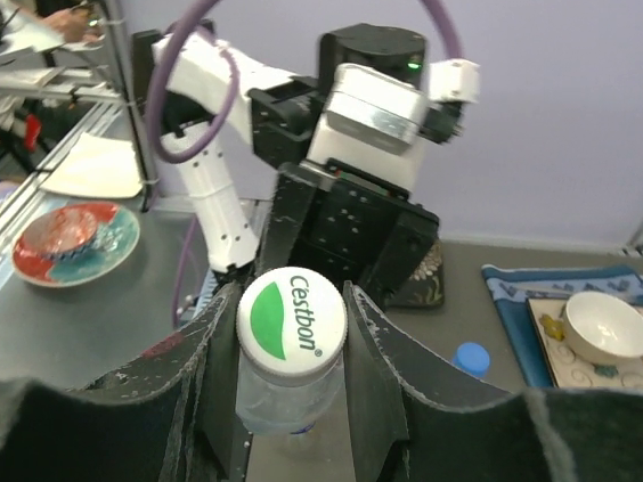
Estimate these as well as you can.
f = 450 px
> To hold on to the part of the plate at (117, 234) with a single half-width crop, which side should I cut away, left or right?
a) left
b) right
b) right
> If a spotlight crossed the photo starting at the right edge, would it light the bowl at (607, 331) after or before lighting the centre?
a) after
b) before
b) before
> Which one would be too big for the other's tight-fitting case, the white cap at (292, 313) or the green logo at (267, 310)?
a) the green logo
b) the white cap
b) the white cap
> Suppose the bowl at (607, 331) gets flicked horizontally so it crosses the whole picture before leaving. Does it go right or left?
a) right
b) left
b) left
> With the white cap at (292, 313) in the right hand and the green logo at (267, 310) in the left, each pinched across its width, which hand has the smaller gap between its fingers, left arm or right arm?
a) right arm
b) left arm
b) left arm
